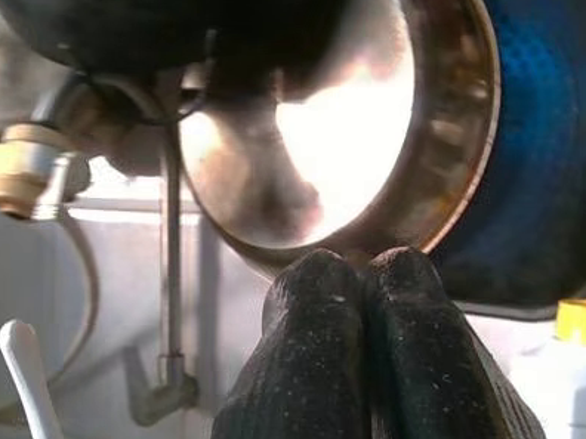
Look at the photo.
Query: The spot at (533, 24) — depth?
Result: The estimated depth of the spot at (533, 24) from the camera is 38.5cm.
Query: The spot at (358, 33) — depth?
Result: The estimated depth of the spot at (358, 33) from the camera is 39.2cm.
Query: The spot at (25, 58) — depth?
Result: The estimated depth of the spot at (25, 58) from the camera is 47.5cm.
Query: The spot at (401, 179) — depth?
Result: The estimated depth of the spot at (401, 179) from the camera is 38.1cm.
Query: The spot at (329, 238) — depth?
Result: The estimated depth of the spot at (329, 238) from the camera is 41.4cm.
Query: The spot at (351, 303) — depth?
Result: The estimated depth of the spot at (351, 303) from the camera is 7.8cm.
